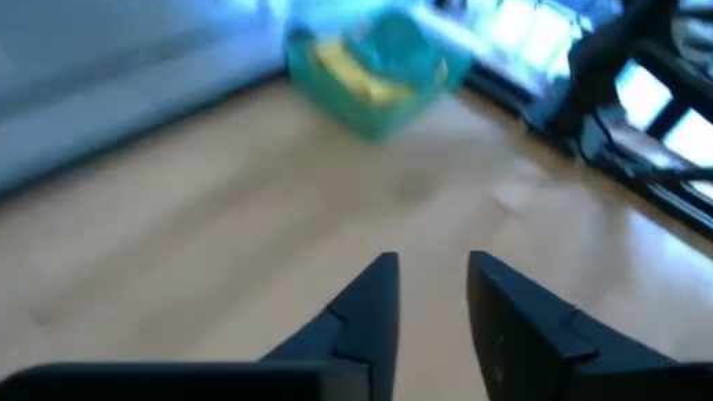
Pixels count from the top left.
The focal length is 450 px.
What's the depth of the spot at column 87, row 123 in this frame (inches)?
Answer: about 65.3 in
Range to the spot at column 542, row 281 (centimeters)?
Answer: about 51.7 cm
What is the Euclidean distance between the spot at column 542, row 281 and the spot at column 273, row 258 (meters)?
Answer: about 0.313 m
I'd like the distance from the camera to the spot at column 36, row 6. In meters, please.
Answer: about 2.074 m
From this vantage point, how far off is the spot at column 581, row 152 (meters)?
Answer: about 0.663 m
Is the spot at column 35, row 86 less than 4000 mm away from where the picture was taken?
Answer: yes
